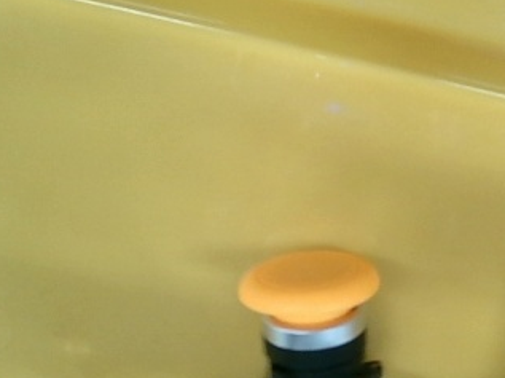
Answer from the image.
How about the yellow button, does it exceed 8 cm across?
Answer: No
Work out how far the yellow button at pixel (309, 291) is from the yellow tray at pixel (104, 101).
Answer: 8.3 cm
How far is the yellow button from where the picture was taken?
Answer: 16.8 cm
